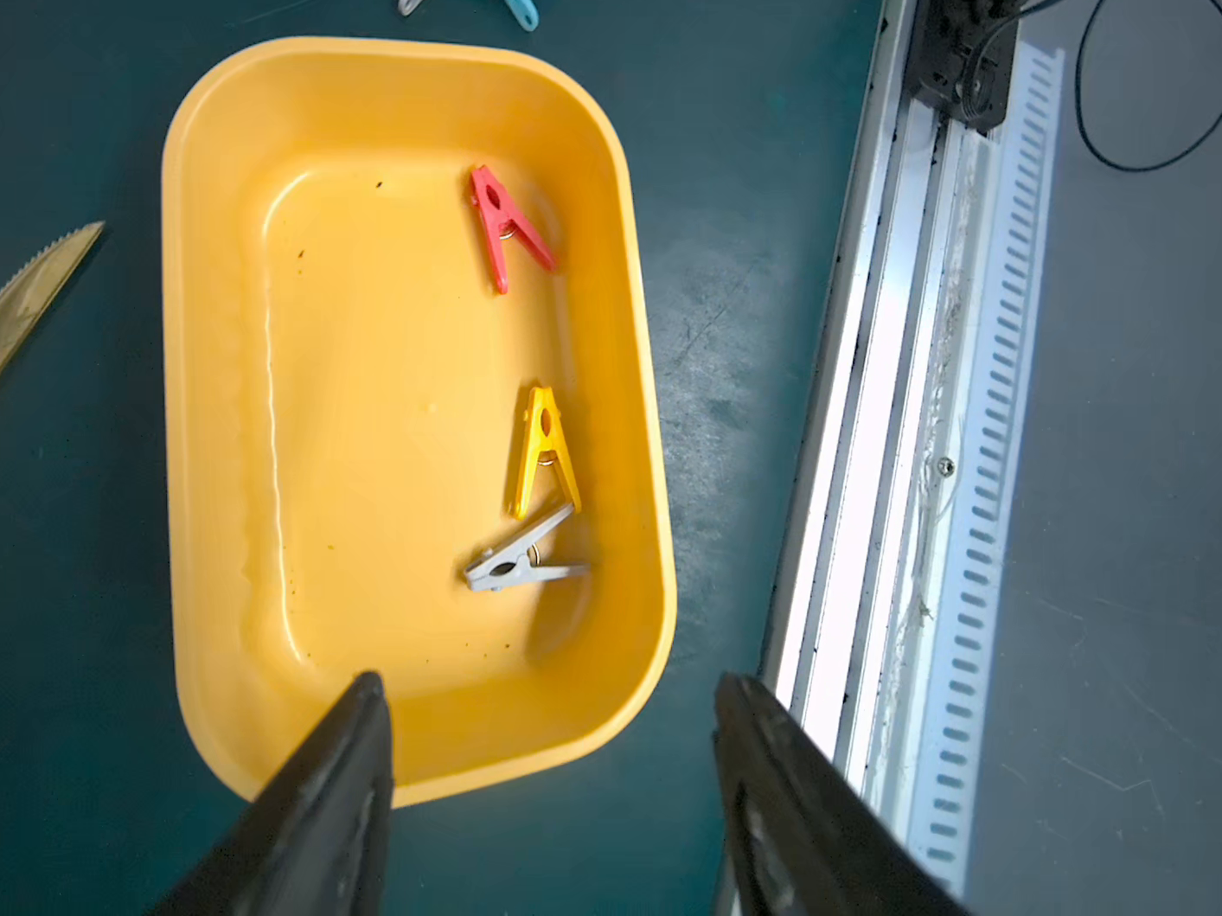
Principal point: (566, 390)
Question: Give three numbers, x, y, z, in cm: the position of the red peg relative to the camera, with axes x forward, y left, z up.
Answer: 26.9, 2.7, 7.2

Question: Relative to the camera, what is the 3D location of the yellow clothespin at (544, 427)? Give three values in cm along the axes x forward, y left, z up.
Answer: 27.2, 0.8, -1.8

